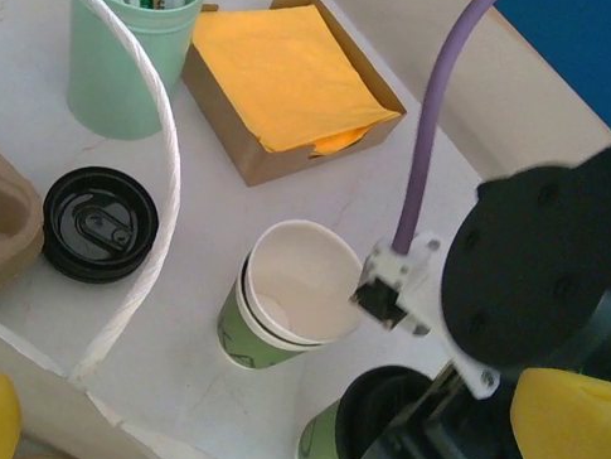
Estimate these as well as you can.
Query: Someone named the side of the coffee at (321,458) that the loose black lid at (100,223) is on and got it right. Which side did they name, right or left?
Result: left
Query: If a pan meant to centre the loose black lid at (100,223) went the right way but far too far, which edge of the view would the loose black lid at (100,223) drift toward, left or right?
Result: right
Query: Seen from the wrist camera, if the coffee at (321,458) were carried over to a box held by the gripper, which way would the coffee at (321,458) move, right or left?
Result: left
